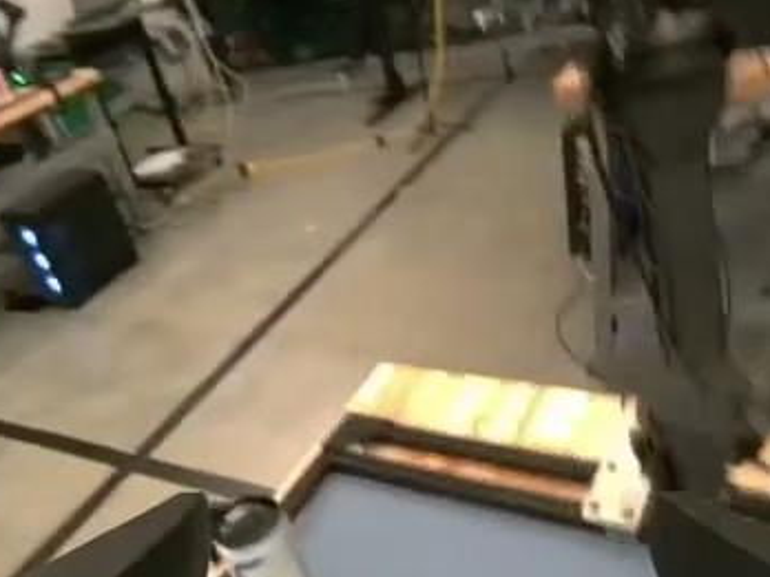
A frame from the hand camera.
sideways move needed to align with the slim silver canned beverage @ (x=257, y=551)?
It comes to 3.5 inches to the left.
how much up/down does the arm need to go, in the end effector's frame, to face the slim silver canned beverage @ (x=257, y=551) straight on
Looks like 9.0 inches down.
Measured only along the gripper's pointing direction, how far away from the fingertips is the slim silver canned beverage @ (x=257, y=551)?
14.0 inches more.
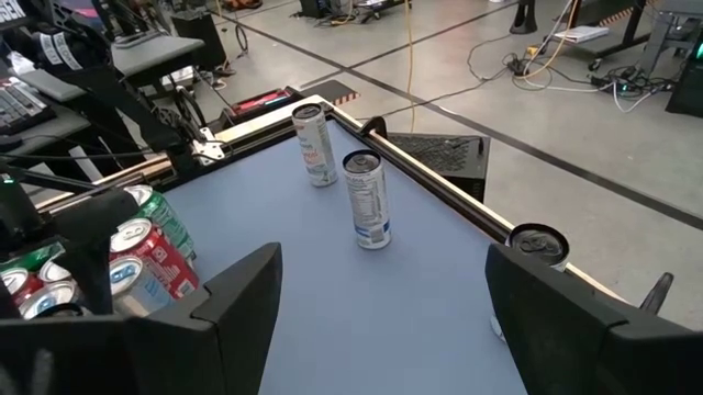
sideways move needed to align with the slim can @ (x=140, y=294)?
It comes to 9.0 inches to the left.
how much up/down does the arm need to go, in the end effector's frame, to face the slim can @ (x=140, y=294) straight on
Looks like 6.3 inches down.
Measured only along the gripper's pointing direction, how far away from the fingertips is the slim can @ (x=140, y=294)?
8.0 inches more.
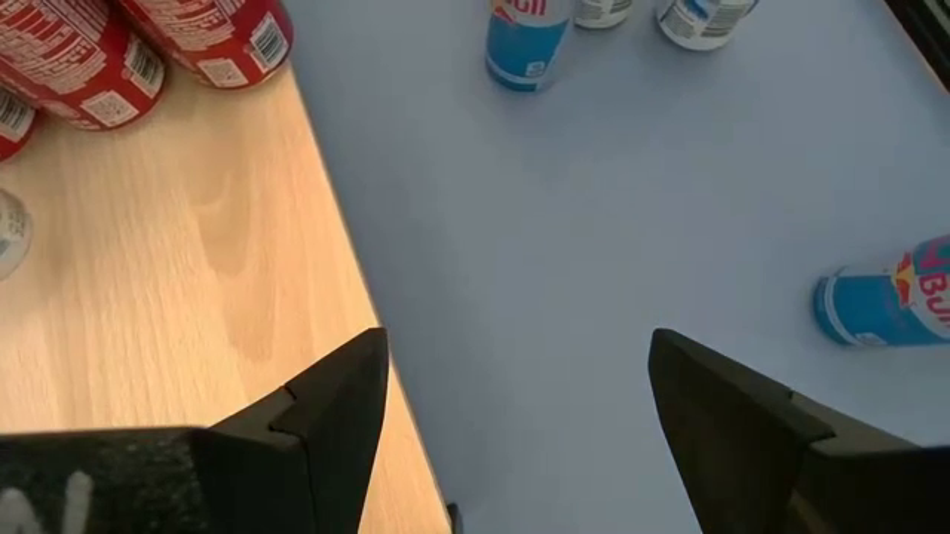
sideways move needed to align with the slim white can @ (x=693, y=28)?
It comes to 5.1 inches to the right.
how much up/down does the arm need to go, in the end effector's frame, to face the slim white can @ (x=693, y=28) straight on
Looks like 3.7 inches up.
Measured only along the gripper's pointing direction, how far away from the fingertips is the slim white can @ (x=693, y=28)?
10.0 inches more.
